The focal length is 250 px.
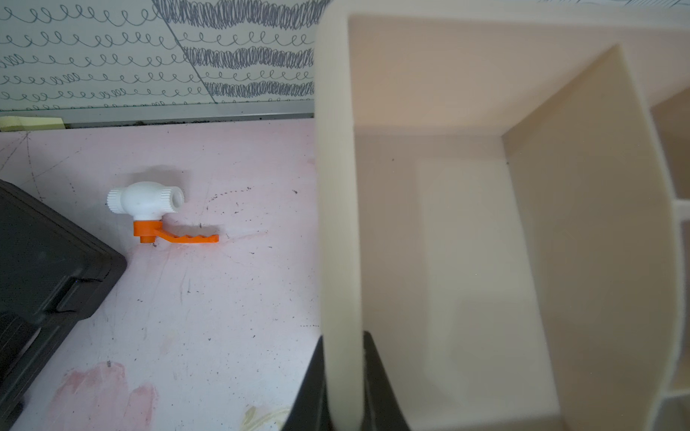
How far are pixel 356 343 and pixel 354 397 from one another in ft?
0.040

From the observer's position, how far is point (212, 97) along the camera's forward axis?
36.3 cm

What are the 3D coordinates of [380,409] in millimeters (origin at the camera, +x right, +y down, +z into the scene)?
(9, 45, 65)

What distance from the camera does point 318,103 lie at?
0.264ft

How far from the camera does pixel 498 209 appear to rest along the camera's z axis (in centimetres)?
17.4

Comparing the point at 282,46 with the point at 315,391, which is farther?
the point at 282,46

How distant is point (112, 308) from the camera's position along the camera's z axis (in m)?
0.297

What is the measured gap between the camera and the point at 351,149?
78 millimetres

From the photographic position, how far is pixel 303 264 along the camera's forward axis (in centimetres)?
32.7

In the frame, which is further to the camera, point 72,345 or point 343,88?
point 72,345

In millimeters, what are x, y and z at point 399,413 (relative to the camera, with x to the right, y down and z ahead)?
(13, 45, 64)

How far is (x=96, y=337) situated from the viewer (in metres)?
0.290

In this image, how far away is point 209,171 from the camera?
33.7cm

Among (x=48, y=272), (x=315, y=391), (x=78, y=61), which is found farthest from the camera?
(x=78, y=61)

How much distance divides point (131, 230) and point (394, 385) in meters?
0.344

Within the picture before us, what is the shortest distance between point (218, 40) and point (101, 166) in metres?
0.220

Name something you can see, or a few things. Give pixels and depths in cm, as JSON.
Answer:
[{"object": "orange lever", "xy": [148, 228], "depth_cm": 29.4}]

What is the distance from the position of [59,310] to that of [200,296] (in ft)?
0.387
